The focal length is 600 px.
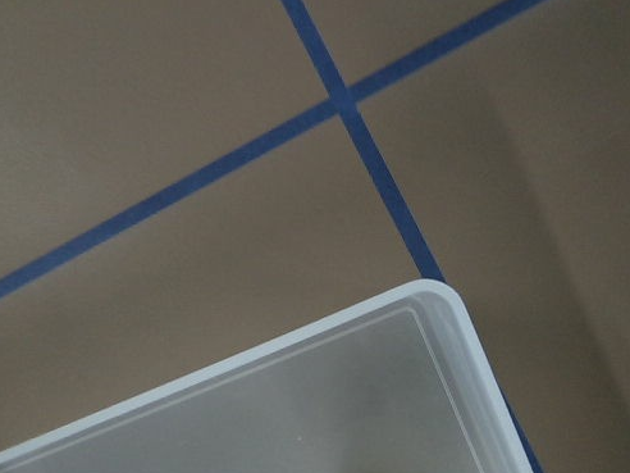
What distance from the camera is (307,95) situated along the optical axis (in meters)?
0.320

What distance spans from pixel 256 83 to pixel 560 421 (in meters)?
0.235

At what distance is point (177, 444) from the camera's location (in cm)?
32.2

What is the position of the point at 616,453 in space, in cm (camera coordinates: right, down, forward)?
(15.0, 10.8, 29.5)

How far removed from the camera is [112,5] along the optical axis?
335 mm

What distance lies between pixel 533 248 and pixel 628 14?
0.124m

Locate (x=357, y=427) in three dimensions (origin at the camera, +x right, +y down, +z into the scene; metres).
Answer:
(0.023, 0.100, 0.310)

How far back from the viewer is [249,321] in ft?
1.052

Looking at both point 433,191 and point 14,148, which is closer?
point 433,191

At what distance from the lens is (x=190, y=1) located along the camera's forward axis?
12.96 inches

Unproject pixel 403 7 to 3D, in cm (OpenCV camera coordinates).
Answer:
(4.6, -11.9, 31.5)

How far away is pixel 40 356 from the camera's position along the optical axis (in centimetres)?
33.5

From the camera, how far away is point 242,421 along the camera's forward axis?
31.8 cm

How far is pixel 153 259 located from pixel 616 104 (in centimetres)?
25.4

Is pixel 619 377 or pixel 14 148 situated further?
pixel 14 148

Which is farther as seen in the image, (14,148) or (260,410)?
(14,148)

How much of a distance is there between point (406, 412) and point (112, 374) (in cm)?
16.3

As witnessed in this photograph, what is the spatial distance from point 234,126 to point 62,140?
0.100 meters

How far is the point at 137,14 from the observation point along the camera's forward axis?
1.092 feet

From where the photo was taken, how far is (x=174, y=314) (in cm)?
32.6

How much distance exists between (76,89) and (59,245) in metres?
0.089
